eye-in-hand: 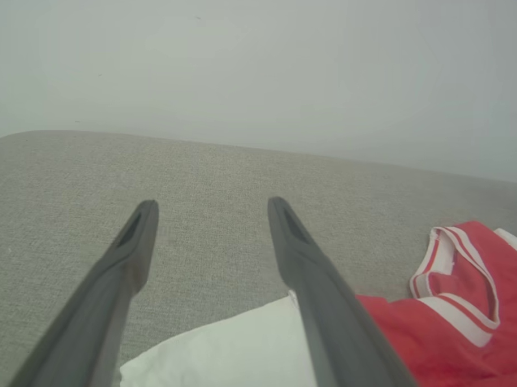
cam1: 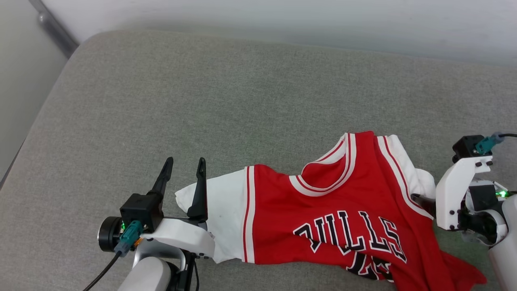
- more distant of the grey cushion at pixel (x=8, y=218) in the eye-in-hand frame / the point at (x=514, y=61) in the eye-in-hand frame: The point at (x=514, y=61) in the eye-in-hand frame.
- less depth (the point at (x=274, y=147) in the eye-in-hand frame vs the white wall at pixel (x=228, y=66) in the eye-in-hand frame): The white wall at pixel (x=228, y=66) in the eye-in-hand frame.
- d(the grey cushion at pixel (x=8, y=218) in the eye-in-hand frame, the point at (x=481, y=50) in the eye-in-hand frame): 76.9 centimeters.
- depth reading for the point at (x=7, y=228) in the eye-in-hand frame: 22.2 centimeters.
